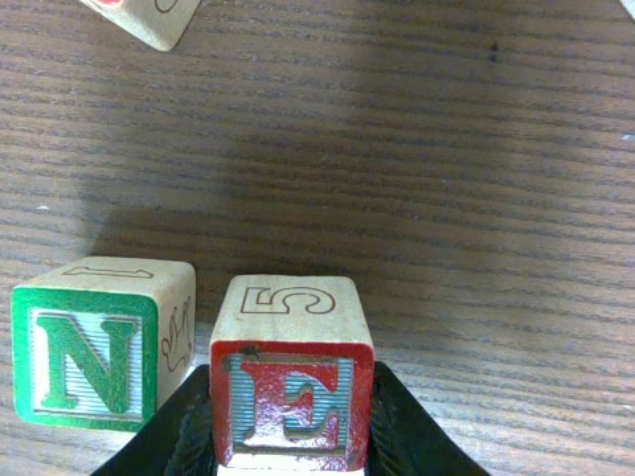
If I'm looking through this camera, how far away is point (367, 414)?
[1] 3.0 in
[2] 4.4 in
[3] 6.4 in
[1]
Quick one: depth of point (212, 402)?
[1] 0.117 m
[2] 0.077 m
[2]
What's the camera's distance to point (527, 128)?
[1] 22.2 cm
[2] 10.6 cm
[2]
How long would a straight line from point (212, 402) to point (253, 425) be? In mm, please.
9 mm
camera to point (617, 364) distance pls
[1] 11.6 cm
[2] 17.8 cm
[1]
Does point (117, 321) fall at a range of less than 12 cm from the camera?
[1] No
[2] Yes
[2]
